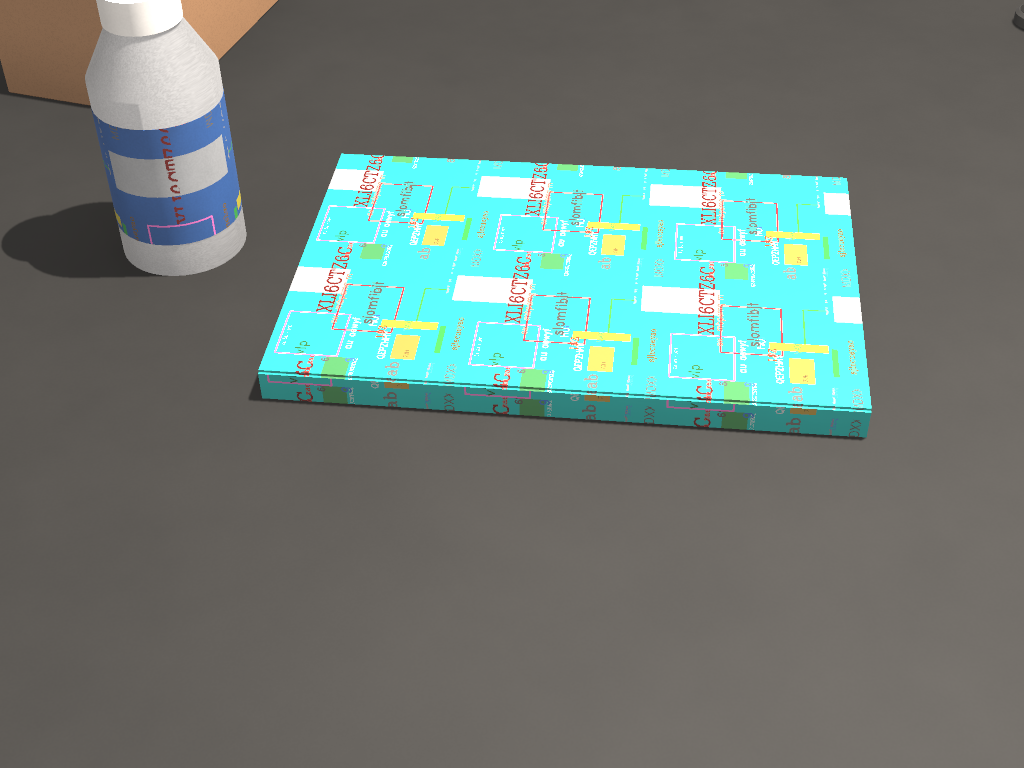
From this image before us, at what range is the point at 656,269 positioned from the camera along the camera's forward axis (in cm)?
56.6

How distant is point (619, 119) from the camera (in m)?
0.68

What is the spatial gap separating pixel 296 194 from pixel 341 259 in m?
0.07

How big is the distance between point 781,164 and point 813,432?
6.95 inches

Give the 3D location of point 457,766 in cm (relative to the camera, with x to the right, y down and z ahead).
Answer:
(-1.5, 10.7, 41.0)

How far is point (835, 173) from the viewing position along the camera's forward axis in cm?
63.9

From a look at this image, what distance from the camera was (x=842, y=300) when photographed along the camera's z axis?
54.9cm

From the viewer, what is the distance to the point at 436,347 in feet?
1.75

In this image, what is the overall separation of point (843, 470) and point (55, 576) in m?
0.26

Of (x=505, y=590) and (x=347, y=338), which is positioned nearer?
(x=505, y=590)

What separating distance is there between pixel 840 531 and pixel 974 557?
0.04 metres

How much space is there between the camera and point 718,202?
0.60m

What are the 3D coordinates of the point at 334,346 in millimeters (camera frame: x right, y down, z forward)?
(-65, -14, 533)

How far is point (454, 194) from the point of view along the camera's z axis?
1.997 ft

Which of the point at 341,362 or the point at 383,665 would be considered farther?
the point at 341,362

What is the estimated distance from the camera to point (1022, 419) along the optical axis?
51.6cm

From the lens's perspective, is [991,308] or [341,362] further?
[991,308]
